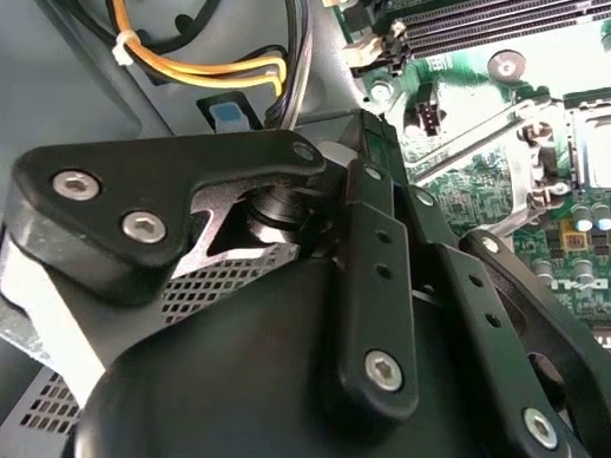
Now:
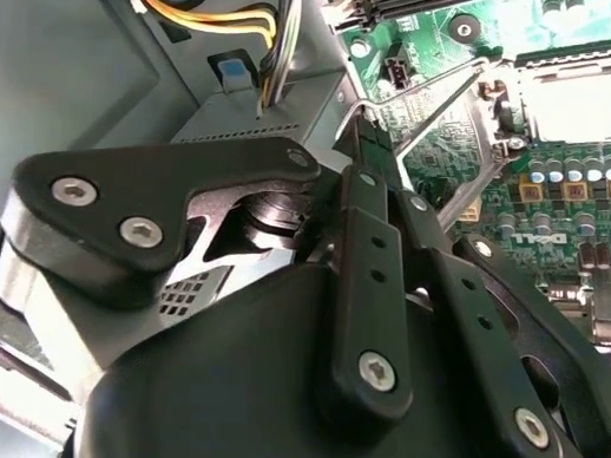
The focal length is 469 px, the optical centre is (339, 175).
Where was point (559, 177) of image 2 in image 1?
[610, 225]
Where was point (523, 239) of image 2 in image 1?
[558, 285]
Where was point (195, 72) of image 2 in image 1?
[184, 121]
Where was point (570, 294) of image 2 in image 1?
[610, 340]
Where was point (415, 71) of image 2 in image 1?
[446, 114]
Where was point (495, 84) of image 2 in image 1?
[541, 127]
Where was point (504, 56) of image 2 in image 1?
[552, 95]
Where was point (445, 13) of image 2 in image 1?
[485, 51]
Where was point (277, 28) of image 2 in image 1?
[288, 72]
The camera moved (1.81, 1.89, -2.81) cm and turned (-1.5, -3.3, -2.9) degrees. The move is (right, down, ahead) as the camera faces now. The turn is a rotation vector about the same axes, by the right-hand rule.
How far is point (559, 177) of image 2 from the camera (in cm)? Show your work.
Same point in image 1: (610, 225)
Lens distortion: small
With the camera's turn undone = (610, 225) rotated by (1.5, 3.3, 2.9) degrees = (644, 229)
Parallax in x = 644 - 559 = 85 px
Pixels from centre = 644 - 339 = 305 px
Depth = (focal length * move right - pixels from centre * move ahead) / parallax = (469 * 1.81 - 305 * (-2.81)) / 85 = (848.89 - (-857.05)) / 85 = 1705.94 / 85 = 20.1 cm
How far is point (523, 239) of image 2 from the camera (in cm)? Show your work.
Same point in image 1: (558, 285)
Lens distortion: small
With the camera's turn undone = (558, 285) rotated by (1.5, 3.3, 2.9) degrees = (585, 287)
Parallax in x = 585 - 523 = 62 px
Pixels from centre = 585 - 339 = 246 px
Depth = (focal length * move right - pixels from centre * move ahead) / parallax = (469 * 1.81 - 246 * (-2.81)) / 62 = (848.89 - (-691.26)) / 62 = 1540.15 / 62 = 24.8 cm
